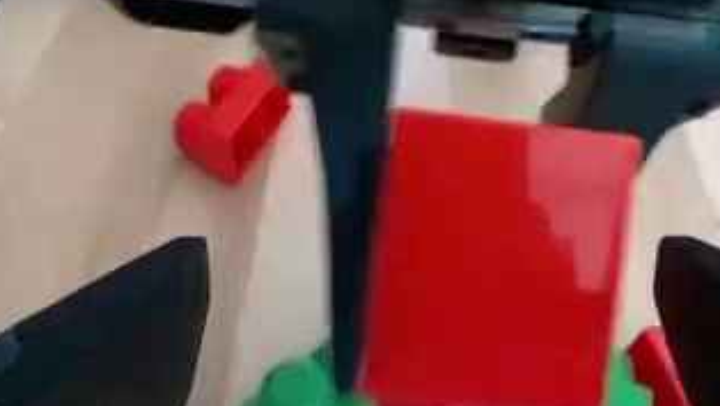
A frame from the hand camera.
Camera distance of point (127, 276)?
roughly 91 millimeters
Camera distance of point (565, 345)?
roughly 119 millimeters
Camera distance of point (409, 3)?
roughly 163 millimeters
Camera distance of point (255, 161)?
roughly 382 millimeters
